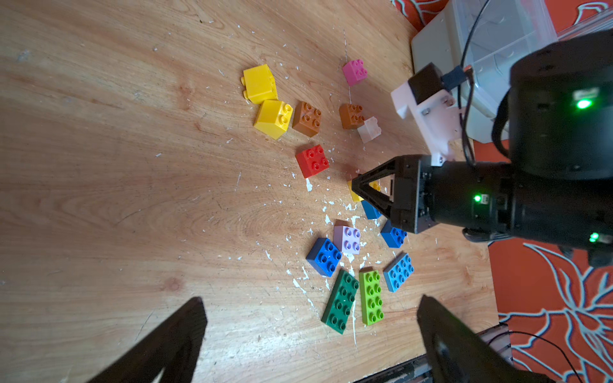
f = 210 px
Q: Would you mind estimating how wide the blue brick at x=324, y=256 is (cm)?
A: Roughly 3.8 cm
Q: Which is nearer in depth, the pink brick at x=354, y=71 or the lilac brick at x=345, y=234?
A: The lilac brick
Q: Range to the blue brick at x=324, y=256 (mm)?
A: Roughly 257 mm
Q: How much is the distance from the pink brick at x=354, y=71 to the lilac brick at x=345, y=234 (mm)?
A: Roughly 252 mm
